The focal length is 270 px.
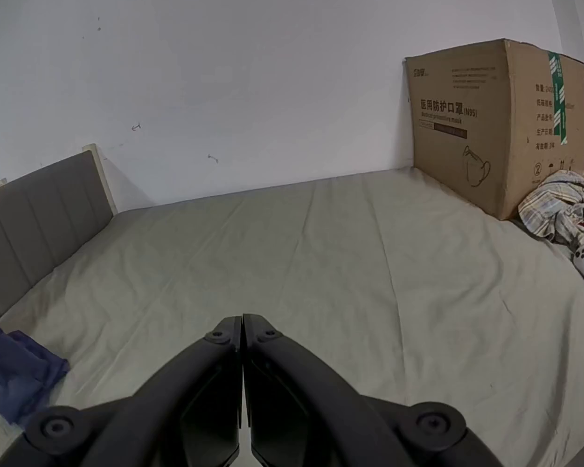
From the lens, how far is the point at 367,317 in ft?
1.455

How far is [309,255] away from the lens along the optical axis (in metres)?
0.638

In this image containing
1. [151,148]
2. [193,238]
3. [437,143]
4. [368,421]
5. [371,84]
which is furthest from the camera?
[151,148]

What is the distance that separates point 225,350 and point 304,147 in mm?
1100

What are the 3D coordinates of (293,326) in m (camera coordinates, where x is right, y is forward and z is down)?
(0.006, 0.452, 0.163)

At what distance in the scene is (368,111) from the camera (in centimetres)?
103.5

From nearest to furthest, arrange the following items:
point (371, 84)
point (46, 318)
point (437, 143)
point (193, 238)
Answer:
point (46, 318)
point (193, 238)
point (437, 143)
point (371, 84)

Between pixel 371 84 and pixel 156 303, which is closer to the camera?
pixel 156 303

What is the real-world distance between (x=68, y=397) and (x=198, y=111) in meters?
1.090

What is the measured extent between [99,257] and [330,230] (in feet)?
2.519

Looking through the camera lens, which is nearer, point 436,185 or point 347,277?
point 347,277

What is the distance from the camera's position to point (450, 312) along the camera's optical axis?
0.413m

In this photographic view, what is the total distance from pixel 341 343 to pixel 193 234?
0.600 m

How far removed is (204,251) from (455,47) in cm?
97.7

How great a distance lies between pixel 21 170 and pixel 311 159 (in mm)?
1792

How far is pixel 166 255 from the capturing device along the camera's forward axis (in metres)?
0.714

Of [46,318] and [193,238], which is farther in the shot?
[193,238]

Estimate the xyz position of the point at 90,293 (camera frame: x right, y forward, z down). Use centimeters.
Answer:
(-52.9, 56.4, 18.1)

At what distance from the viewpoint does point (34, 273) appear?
618 millimetres

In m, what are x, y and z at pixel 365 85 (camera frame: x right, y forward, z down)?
(0.329, 0.983, -0.605)

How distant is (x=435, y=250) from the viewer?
1.878 feet

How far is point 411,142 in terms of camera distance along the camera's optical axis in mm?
1106

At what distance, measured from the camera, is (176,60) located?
88.2 centimetres
